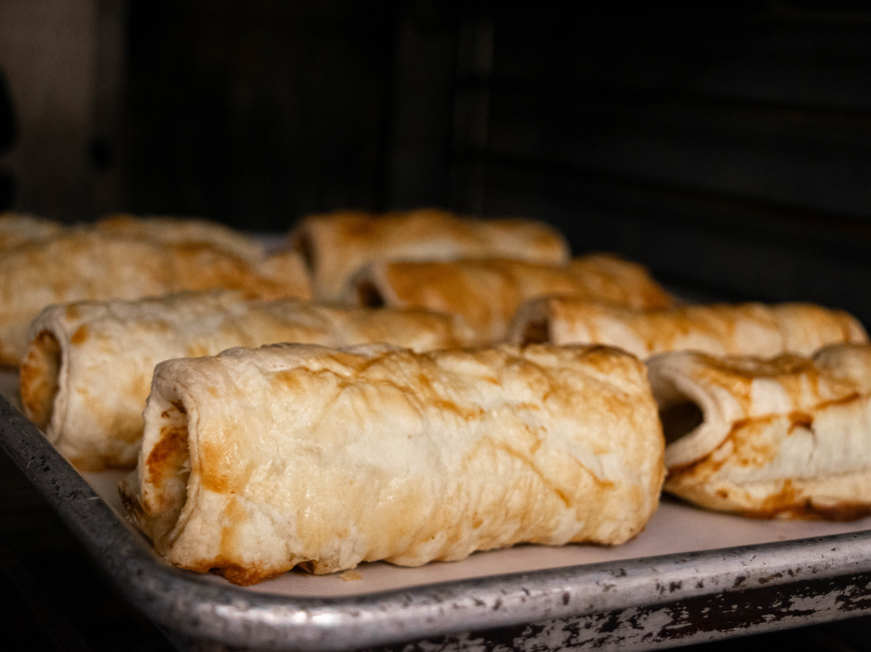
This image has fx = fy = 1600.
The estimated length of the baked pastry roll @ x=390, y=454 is twelve centimetres.
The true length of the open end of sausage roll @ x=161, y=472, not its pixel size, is three centimetres.
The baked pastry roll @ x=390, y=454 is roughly five centimetres across.
